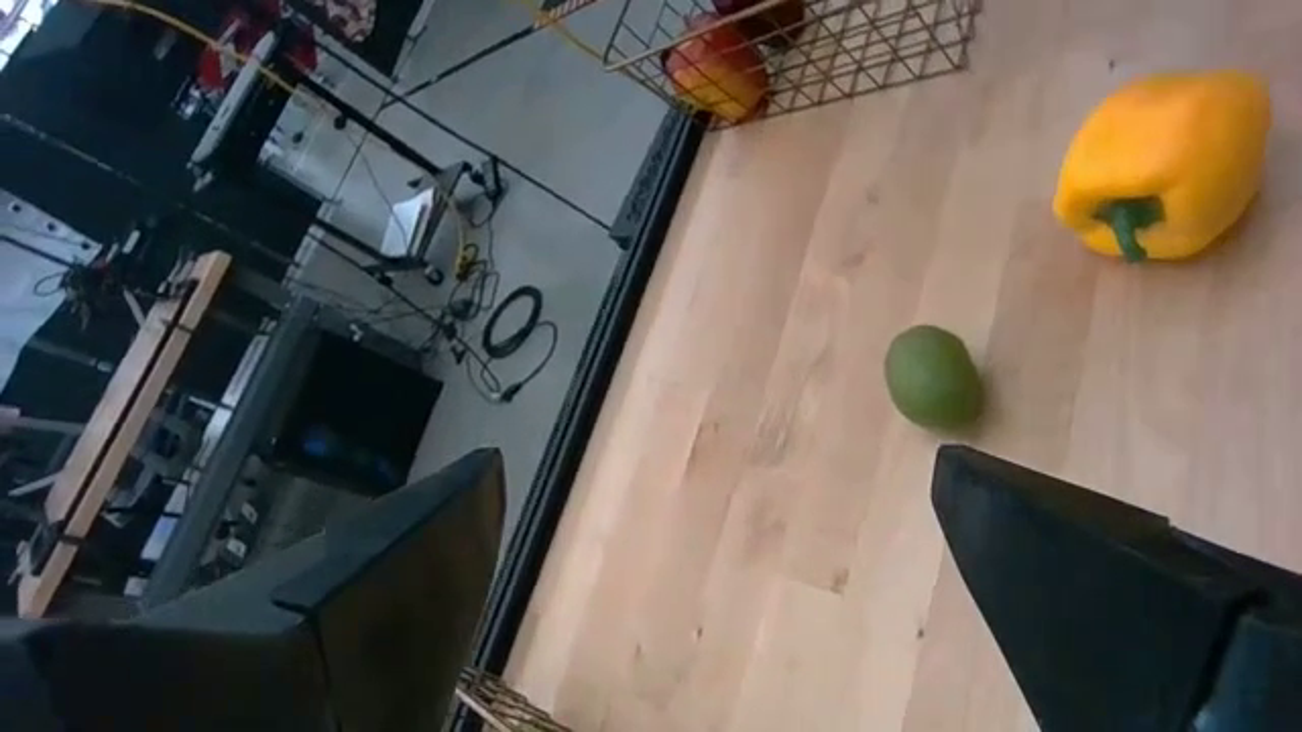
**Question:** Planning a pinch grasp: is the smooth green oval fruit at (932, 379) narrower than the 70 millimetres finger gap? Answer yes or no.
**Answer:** yes

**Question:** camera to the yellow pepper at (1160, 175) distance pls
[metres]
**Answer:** 0.284 metres or so.

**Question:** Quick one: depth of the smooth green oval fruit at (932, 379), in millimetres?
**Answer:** About 340 millimetres.

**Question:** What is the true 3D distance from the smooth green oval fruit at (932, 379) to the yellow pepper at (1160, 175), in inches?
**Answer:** Just about 5.1 inches.

